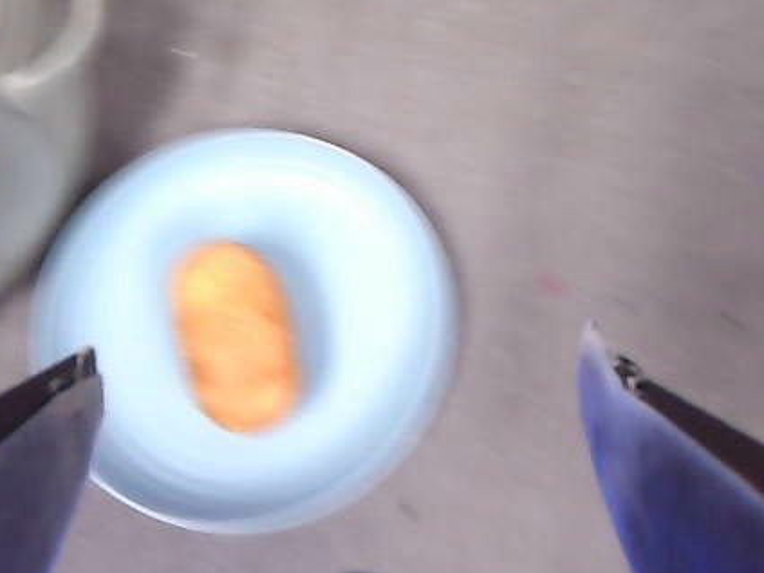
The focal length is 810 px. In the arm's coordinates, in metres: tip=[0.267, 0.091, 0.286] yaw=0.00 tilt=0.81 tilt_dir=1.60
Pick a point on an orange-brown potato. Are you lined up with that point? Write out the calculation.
Orange-brown potato: pixel (232, 315)
Going straight down, the gripper lands at: (354, 515)
Offset right in the picture ≈ -0.054 m
Offset up in the picture ≈ 0.078 m
Picture right, in the arm's axes = (cos(yaw), sin(yaw)) = (cos(0.00), sin(0.00)) = (1.000, 0.000)
Picture up, in the arm's axes = (-sin(yaw), cos(yaw)) = (0.000, 1.000)
Move = offset right * picture right + offset up * picture up = -0.054 * (1.000, 0.000) + 0.078 * (0.000, 1.000) = (-0.054, 0.078) m
Target = tip + move = (0.267, 0.091) + (-0.054, 0.078) = (0.213, 0.169) m
Length of the move = sqrt((-0.054)^2 + 0.078^2) = 0.095 m
Lined up (within 0.02 m)? 0.095 >= 0.02, so no
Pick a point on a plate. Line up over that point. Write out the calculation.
Plate: pixel (349, 241)
Going straight down, the gripper lands at: (354, 515)
Offset right in the picture ≈ -0.003 m
Offset up in the picture ≈ 0.134 m
Picture right, in the arm's axes = (cos(yaw), sin(yaw)) = (cos(0.00), sin(0.00)) = (1.000, 0.000)
Picture up, in the arm's axes = (-sin(yaw), cos(yaw)) = (0.000, 1.000)
Move = offset right * picture right + offset up * picture up = -0.003 * (1.000, 0.000) + 0.134 * (0.000, 1.000) = (-0.003, 0.134) m
Target = tip + move = (0.267, 0.091) + (-0.003, 0.134) = (0.264, 0.225) m
Length of the move = sqrt((-0.003)^2 + 0.134^2) = 0.134 m
Already lined up (within 0.02 m)? 0.134 >= 0.02, so no
